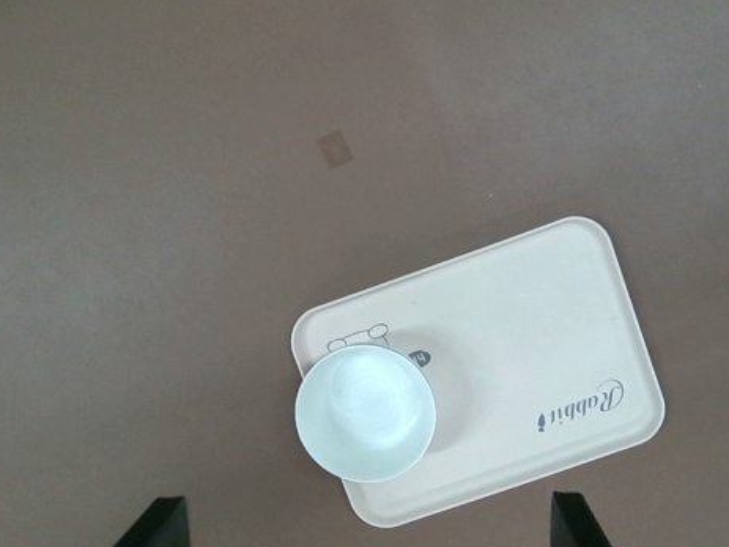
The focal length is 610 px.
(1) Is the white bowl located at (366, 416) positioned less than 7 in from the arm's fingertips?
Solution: No
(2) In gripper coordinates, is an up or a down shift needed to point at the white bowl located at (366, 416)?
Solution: Down
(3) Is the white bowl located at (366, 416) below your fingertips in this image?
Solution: No
